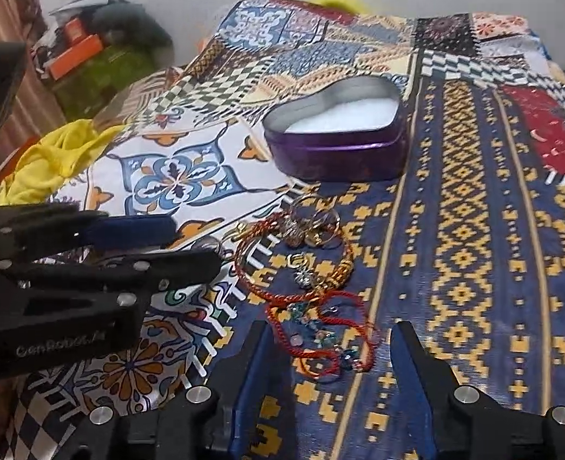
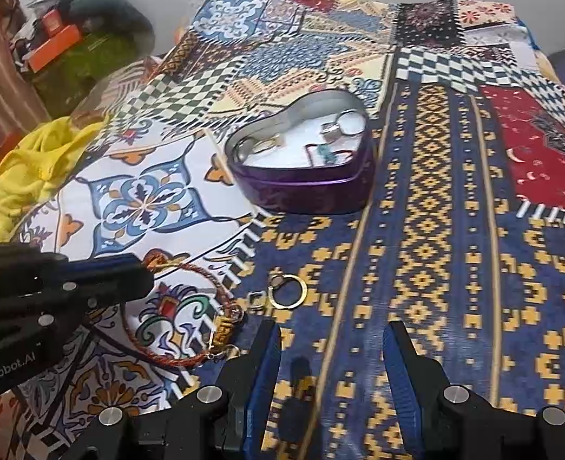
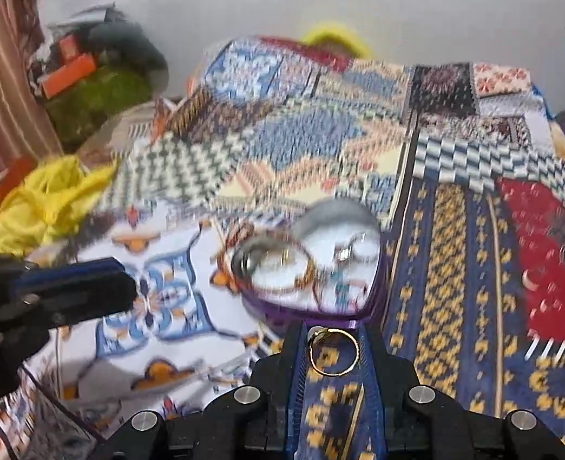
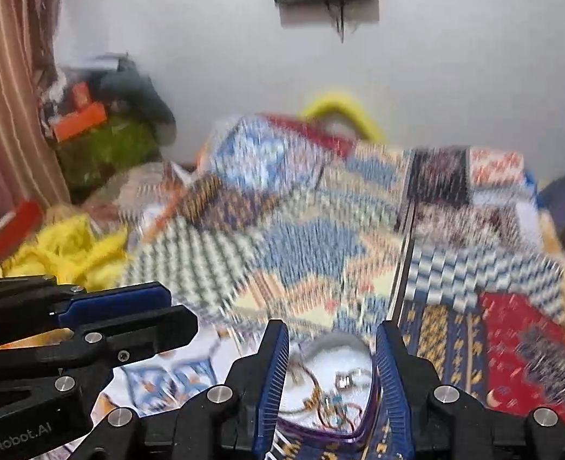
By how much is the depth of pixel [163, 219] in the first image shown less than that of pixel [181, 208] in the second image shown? 0.04 meters
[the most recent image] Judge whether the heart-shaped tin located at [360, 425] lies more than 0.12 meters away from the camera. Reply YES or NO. YES
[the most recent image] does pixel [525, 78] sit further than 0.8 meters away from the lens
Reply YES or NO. YES
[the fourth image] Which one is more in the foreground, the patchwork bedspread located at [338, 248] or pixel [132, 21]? the patchwork bedspread located at [338, 248]
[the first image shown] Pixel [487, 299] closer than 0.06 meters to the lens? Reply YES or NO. NO
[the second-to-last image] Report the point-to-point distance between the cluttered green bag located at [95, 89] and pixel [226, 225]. 1.52 meters
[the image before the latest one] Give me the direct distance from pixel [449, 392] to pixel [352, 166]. 0.21 meters
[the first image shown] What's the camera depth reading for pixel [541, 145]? 0.17 meters
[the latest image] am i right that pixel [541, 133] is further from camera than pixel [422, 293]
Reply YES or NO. YES
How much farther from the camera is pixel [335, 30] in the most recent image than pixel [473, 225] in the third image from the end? 1.03 meters
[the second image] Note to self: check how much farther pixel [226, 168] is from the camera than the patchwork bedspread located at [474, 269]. 0.12 meters
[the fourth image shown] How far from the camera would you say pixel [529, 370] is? 0.21 meters
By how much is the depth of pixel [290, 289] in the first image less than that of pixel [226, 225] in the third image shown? 0.13 meters
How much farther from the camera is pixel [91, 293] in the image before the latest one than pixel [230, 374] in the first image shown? 0.03 meters
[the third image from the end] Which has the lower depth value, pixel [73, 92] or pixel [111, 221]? pixel [111, 221]
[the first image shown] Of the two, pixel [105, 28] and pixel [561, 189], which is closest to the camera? pixel [561, 189]
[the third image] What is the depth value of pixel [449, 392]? 0.14 meters
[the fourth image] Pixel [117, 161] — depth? 1.55 meters
